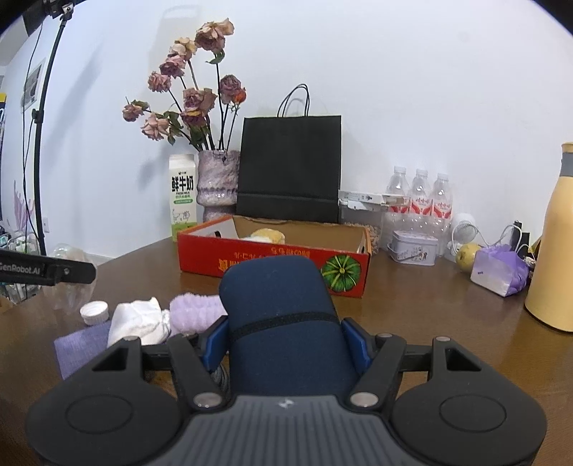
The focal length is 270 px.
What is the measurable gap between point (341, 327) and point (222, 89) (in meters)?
0.598

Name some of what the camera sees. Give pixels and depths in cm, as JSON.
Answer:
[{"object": "small tin", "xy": [414, 247], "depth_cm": 55.6}, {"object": "flat purple mat", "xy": [82, 346], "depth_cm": 21.3}, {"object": "white bottle cap", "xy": [94, 313], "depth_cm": 26.5}, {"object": "dark blue cylindrical pouch", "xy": [283, 319], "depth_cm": 12.4}, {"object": "white crumpled cloth", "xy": [140, 319], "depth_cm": 26.0}, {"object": "purple fluffy cloth", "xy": [195, 314], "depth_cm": 23.2}]

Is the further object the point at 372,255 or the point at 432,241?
the point at 372,255

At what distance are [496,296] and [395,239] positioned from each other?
267mm

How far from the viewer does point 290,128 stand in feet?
1.914

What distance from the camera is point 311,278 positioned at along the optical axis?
0.152 metres

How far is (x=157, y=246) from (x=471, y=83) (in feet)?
3.257

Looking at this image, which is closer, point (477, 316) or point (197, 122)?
point (477, 316)

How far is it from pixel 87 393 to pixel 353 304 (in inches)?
14.11

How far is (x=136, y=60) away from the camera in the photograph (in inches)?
28.07

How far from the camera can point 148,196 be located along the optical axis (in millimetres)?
858

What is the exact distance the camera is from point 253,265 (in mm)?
159

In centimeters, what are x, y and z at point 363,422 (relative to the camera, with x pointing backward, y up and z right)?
(-4.7, -3.5, 1.6)

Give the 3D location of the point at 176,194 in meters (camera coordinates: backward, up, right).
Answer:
(-0.639, 0.166, -0.286)

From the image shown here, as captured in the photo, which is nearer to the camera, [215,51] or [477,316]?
[477,316]

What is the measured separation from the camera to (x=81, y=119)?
2.774ft

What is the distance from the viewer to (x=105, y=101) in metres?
0.793

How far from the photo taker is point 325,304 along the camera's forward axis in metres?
0.138
